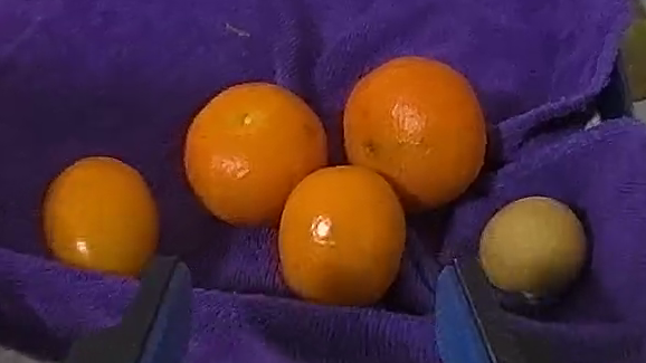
Question: Can I get the width of the orange at pixel 254,139?
[A] 39 millimeters [B] 216 millimeters [C] 122 millimeters [D] 69 millimeters
Answer: A

Question: Need depth of the yellowish fruit at pixel 533,245 from the camera.
[A] 336 millimeters [B] 160 millimeters [C] 37 millimeters [D] 77 millimeters
Answer: B

Question: What's the distance between the orange at pixel 254,139 and the yellowish fruit at pixel 533,245?
[A] 76 millimeters [B] 120 millimeters
Answer: A

